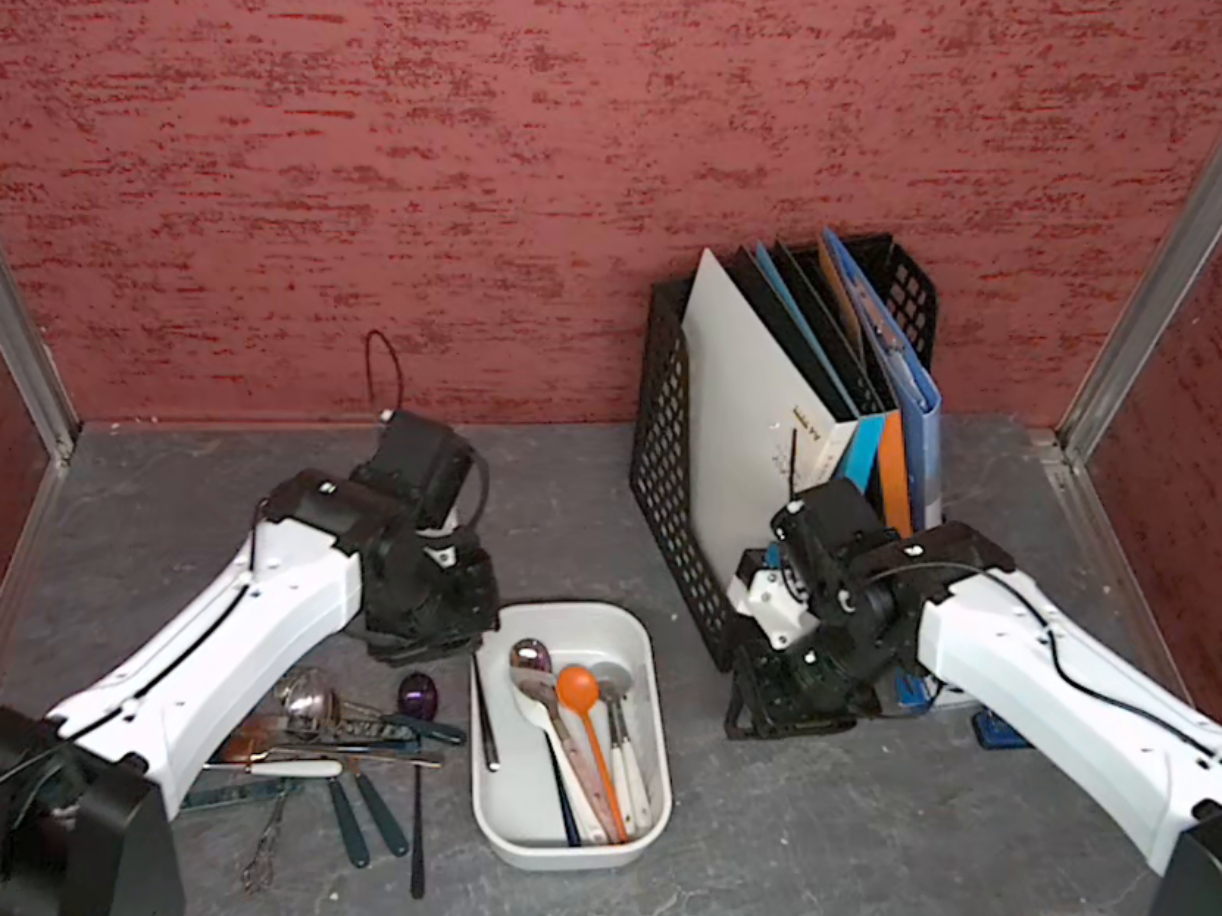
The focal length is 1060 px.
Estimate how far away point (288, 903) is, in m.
0.883
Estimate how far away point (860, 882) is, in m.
0.900
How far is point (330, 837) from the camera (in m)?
0.922
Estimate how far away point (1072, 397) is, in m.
1.229
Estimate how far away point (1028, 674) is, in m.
0.547
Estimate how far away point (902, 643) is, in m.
0.628
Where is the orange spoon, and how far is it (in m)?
(577, 687), 0.996 m
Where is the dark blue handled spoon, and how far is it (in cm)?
(530, 657), 101.4 cm
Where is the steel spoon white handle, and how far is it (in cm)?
(612, 678), 101.0 cm
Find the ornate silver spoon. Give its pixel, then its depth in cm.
(258, 875), 89.7 cm
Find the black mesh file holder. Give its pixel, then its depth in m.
(908, 272), 1.017 m
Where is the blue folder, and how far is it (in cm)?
(922, 403), 84.6 cm
